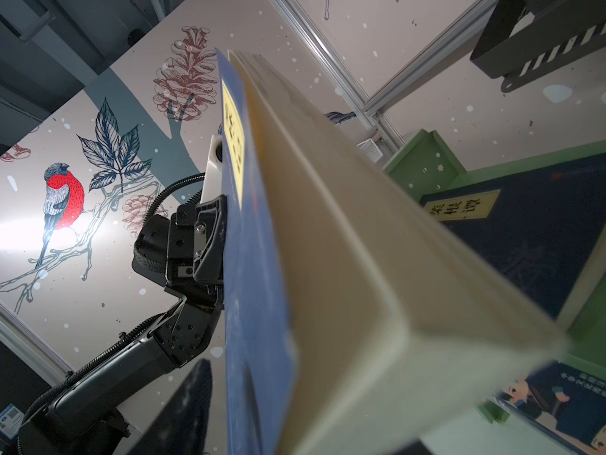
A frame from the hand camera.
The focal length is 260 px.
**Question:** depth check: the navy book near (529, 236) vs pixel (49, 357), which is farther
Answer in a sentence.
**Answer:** Comparing pixel (49, 357) and the navy book near (529, 236), the more distant object is pixel (49, 357).

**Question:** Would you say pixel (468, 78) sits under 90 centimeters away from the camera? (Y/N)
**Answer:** Y

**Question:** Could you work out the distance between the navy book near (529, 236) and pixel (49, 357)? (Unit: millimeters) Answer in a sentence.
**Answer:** From the navy book near (529, 236) to pixel (49, 357) it is 910 millimeters.

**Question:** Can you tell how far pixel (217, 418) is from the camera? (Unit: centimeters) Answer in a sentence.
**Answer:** Pixel (217, 418) is at a depth of 68.4 centimeters.

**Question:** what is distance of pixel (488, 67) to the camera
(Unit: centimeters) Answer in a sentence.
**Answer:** The camera sees pixel (488, 67) at a depth of 33.0 centimeters.

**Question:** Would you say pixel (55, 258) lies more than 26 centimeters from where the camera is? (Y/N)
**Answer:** Y

